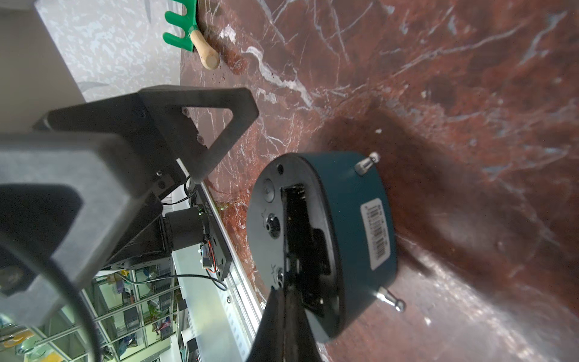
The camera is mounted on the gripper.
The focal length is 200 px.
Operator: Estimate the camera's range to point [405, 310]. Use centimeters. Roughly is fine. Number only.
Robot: 12
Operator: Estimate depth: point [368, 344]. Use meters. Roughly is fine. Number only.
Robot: 0.14
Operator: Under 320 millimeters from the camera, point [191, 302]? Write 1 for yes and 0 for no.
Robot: 0
